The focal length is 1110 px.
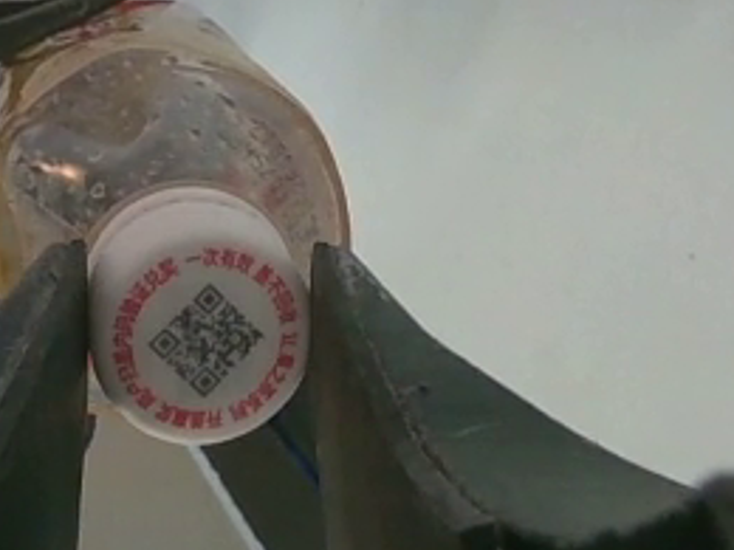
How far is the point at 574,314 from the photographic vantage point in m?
0.388

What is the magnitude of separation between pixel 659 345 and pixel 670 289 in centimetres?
1.9

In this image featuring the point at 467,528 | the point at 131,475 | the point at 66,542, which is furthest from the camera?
the point at 131,475

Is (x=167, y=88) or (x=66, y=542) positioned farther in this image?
(x=167, y=88)

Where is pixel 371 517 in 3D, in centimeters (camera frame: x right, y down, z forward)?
(0.0, 2.1, 9.9)

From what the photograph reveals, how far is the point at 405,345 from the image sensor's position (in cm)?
10.7

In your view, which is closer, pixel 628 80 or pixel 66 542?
pixel 66 542

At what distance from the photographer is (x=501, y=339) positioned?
1.361 ft

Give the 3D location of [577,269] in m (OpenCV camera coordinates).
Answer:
(0.069, -0.003, 0.384)

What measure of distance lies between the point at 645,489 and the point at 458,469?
0.012 meters

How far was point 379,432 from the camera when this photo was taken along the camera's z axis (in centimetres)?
9.1

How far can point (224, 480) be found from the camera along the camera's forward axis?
556 mm

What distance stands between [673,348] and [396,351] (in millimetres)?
273

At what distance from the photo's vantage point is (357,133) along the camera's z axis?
45.4cm

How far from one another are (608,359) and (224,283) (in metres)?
0.263

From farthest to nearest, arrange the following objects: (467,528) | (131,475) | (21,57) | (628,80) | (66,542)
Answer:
(131,475) > (628,80) > (21,57) > (66,542) > (467,528)

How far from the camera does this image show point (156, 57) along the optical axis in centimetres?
19.0

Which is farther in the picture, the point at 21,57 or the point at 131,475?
the point at 131,475

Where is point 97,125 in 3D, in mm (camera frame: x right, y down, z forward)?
(-45, -25, 180)

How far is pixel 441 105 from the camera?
41.6cm

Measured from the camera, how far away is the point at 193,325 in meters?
0.139

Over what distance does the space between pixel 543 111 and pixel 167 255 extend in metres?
0.266

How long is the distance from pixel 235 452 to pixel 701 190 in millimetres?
283
